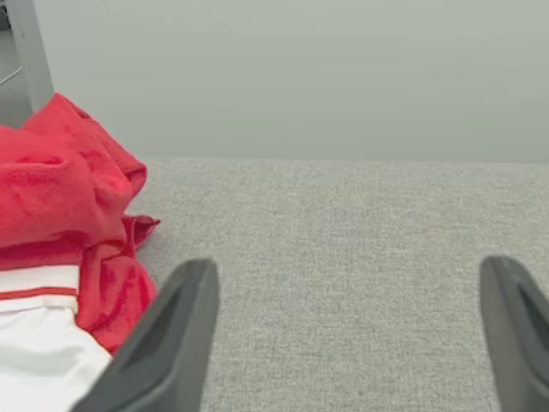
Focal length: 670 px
**For pixel column 334, row 369 and pixel column 124, row 23, whose distance to the camera is larger?**
pixel column 124, row 23

**How far away does pixel column 452, row 58 sit from the point where this was shot (centimeters)? Just the number.**
64.1

**Would pixel column 71, row 27 be farther from the viewpoint than pixel column 435, row 251?**
yes

**Tell me which of pixel column 381, row 72 and pixel column 94, row 206 is more distant from the lens.**
pixel column 381, row 72

**How long would a straight line from pixel column 71, row 27 to pixel column 381, row 72 be (centimeters)? Just the number.**
31.3

